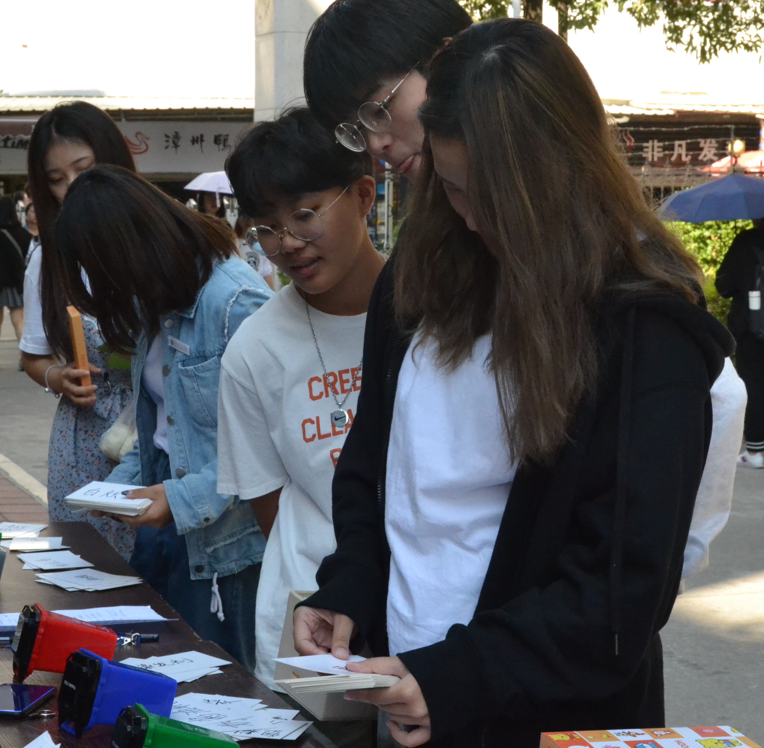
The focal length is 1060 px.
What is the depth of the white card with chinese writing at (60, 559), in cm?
258.6
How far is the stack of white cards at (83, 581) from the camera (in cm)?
241.8
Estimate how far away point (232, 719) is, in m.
1.67
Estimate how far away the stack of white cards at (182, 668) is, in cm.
190.0
